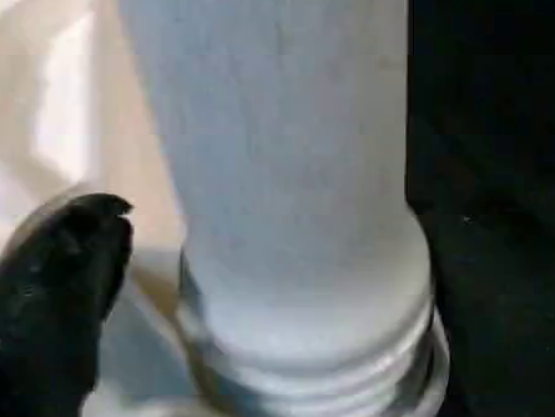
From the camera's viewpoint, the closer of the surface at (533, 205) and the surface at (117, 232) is the surface at (117, 232).
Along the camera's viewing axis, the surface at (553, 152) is 19.3 cm out.
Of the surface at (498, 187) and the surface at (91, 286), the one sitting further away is the surface at (498, 187).
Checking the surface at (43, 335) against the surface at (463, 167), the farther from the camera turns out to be the surface at (463, 167).
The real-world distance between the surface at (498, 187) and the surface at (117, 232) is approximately 14.6 cm.
